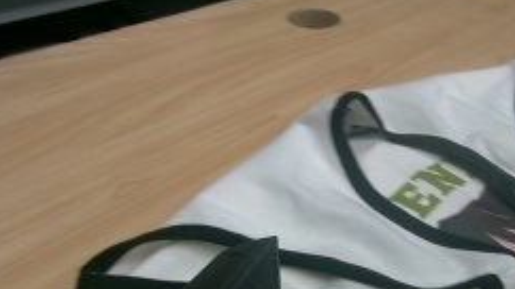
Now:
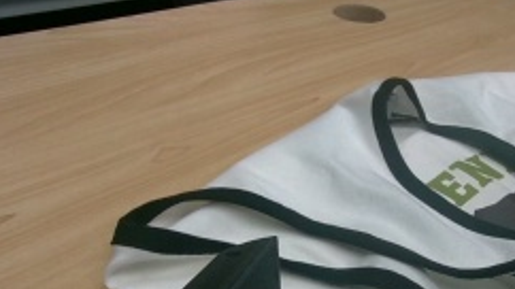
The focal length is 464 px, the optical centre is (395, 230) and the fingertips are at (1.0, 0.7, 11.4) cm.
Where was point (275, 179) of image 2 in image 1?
[237, 209]
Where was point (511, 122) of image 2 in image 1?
[470, 125]
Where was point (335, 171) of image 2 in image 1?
[296, 195]
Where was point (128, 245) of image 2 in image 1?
out of view
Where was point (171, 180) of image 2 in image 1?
[131, 218]
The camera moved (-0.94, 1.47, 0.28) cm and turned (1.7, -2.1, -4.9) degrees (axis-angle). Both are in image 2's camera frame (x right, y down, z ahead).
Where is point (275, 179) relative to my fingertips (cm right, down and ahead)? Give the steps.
In image 1: (237, 209)
Lens distortion: small
With the camera's turn undone = (237, 209) rotated by (-1.7, 2.1, 4.9) degrees = (258, 210)
Shift in y = 210 - 179 = 31 px
Pixels from centre = 210 - 230 = -20 px
Depth = (focal length * move down - pixels from centre * move ahead) / shift = (464 * 1.47 - (-20) * 0.28) / 31 = (682.08 - (-5.6)) / 31 = 687.68 / 31 = 22.2 cm
Right of the camera = (x - centre x) * depth / focal length = (275 - 395) * 22.2 / 464 = -5.7 cm
Down from the camera = (y - centre y) * depth / focal length = (179 - 230) * 22.2 / 464 = -2.4 cm
Offset = (right, down, depth) - fingertips = (-5.7, -2.4, 22.2) - (1.0, 0.7, 11.4) = (-6.7, -3.1, 10.8) cm
Would closing now pinch that exact spot? no
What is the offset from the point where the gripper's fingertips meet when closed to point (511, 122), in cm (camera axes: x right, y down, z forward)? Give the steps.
In image 1: (470, 125)
Lens distortion: small
With the camera's turn undone = (470, 125) rotated by (-1.7, 2.1, 4.9) degrees = (495, 146)
Shift in y = 146 - 122 = 24 px
Pixels from centre = 146 - 230 = -84 px
Depth = (focal length * move down - pixels from centre * move ahead) / shift = (464 * 1.47 - (-84) * 0.28) / 24 = (682.08 - (-23.52)) / 24 = 705.6 / 24 = 29.4 cm
Right of the camera = (x - centre x) * depth / focal length = (511 - 395) * 29.4 / 464 = 7.3 cm
Down from the camera = (y - centre y) * depth / focal length = (122 - 230) * 29.4 / 464 = -6.8 cm
Offset = (right, down, depth) - fingertips = (7.3, -6.8, 29.4) - (1.0, 0.7, 11.4) = (6.3, -7.5, 18.0) cm
Would closing now pinch that exact spot? no
